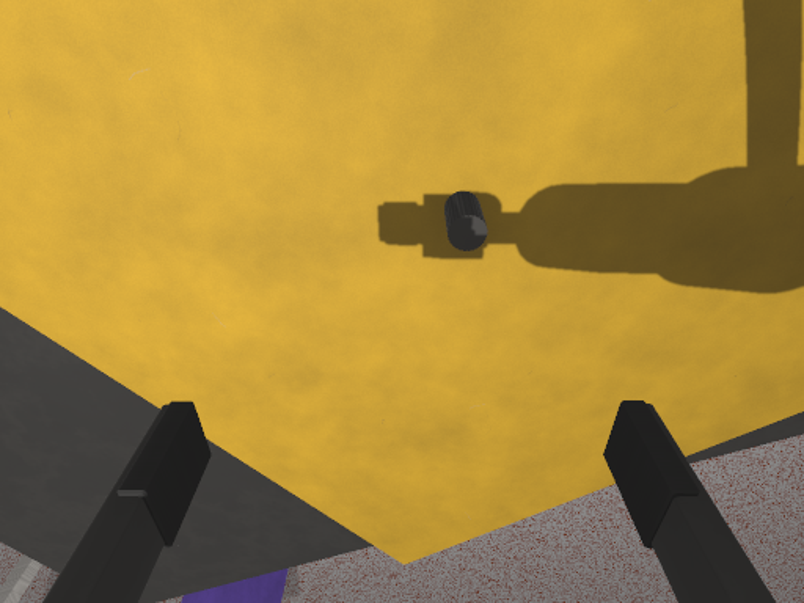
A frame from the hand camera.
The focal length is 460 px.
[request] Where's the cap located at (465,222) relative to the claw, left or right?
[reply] Right.
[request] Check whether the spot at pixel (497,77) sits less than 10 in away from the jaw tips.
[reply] Yes.
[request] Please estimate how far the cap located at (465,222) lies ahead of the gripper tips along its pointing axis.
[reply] Around 11.4 cm.
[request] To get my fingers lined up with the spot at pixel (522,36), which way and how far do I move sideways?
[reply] 5.0 cm to the right.
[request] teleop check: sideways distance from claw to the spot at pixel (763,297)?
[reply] 21.1 cm to the right.
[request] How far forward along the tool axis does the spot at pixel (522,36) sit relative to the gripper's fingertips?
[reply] Around 14.2 cm.
